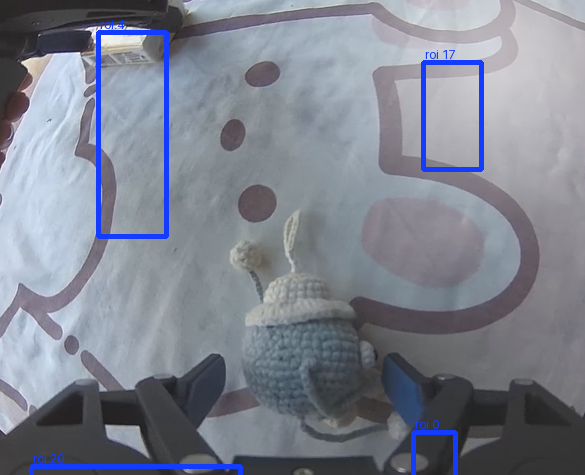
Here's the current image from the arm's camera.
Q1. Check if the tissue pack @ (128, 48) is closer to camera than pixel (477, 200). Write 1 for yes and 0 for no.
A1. 0

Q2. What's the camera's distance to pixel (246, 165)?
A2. 19.6 cm

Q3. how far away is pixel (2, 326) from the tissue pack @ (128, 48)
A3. 23.8 cm

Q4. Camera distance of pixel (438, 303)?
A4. 16.5 cm

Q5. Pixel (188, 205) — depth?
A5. 19.9 cm

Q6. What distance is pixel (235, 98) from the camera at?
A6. 20.6 cm

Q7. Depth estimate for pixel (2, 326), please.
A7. 22.0 cm

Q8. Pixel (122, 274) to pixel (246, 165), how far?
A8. 9.8 cm

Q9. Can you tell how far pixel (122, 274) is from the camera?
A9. 20.0 cm

